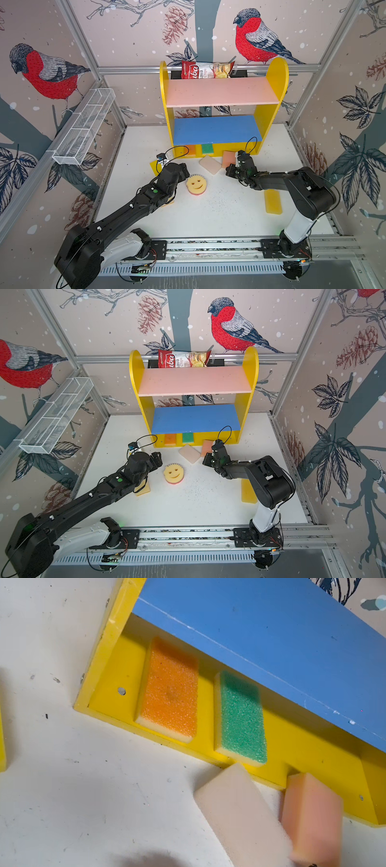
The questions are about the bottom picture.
The spot at (276, 598) appears at a camera distance of 11 inches.
A string stretched from the spot at (181, 587) to the spot at (333, 834) would measure 13 inches.
The spot at (30, 595) has a depth from the camera of 12 inches.
The distance from the camera to the spot at (91, 751) is 10 inches.
Along the camera's viewing axis, the spot at (333, 834) is 14 inches out.
The z-distance from the camera to the spot at (243, 835) is 12 inches.
The 3D distance between the spot at (91, 751) and the spot at (65, 845) comes to 3 inches.
The spot at (181, 587) lies at roughly 8 inches from the camera.
